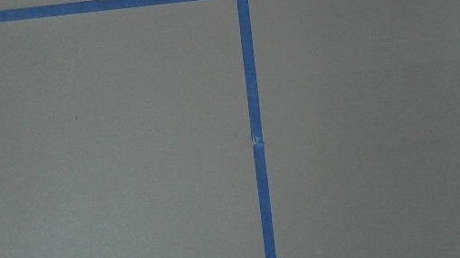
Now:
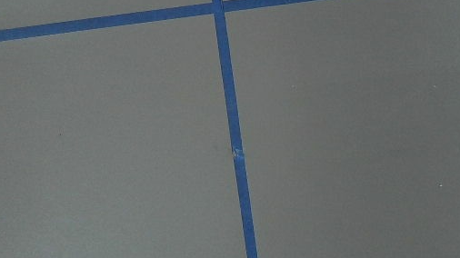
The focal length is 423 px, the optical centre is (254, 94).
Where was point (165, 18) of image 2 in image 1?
[185, 0]
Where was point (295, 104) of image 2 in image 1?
[317, 91]
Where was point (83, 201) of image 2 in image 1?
[98, 186]
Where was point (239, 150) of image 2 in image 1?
[259, 138]
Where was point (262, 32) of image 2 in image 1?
[285, 16]
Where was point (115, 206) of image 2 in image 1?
[130, 192]
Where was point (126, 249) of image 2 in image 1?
[142, 236]
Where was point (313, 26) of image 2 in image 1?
[338, 12]
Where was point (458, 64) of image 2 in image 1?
out of view
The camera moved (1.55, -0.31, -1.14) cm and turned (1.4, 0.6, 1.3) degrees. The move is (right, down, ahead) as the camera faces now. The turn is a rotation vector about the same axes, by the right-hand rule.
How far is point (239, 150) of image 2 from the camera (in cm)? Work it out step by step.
Match in image 1: (259, 138)
Lens distortion: small
Corrected for the turn = (259, 138) rotated by (-1.4, -0.6, -1.3) degrees = (256, 148)
Disparity in x = 256 - 239 = 17 px
Pixels from centre = 256 - 254 = 2 px
Depth = (focal length * move right - pixels from centre * move ahead) / disparity = (423 * 1.55 - 2 * (-1.14)) / 17 = (655.65 - (-2.28)) / 17 = 657.93 / 17 = 38.7 cm
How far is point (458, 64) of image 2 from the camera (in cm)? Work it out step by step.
Match in image 1: out of view, so can't triangulate
Depth: about 38.9 cm
